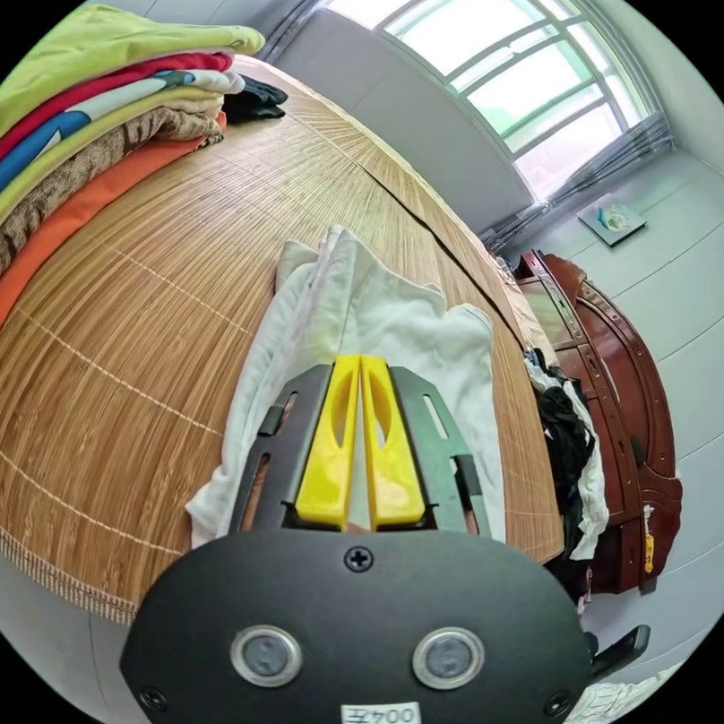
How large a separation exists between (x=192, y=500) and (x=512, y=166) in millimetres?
4899

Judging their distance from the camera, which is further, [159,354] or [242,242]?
[242,242]

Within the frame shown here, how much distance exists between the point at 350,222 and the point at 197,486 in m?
0.711

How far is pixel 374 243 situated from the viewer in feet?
2.309

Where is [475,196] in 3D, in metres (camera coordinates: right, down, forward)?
(1.813, -2.622, 3.294)

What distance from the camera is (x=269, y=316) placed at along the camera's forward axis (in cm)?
32.0

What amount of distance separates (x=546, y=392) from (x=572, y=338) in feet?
4.827

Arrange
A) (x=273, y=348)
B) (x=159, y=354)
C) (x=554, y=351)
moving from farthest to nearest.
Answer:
(x=554, y=351) → (x=273, y=348) → (x=159, y=354)

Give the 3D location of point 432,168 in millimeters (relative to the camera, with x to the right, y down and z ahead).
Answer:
(1032, -2806, 2958)

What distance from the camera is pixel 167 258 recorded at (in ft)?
0.847

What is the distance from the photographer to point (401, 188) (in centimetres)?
133.8

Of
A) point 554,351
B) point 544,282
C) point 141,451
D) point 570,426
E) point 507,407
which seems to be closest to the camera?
point 141,451

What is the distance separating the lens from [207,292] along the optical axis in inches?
11.25

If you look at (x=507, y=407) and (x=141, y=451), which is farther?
(x=507, y=407)

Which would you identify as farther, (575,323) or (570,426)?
(575,323)

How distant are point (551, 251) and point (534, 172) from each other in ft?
4.651

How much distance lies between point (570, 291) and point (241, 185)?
3.988m

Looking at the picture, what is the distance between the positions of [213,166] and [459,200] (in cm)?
410.4

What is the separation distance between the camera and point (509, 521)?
0.577m

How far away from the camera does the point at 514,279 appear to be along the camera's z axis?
10.889 feet

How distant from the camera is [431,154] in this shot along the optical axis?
2.799 metres

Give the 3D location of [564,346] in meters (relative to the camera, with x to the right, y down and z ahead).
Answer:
(2.295, -0.179, 2.322)

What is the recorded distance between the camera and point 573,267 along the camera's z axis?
2.860 meters
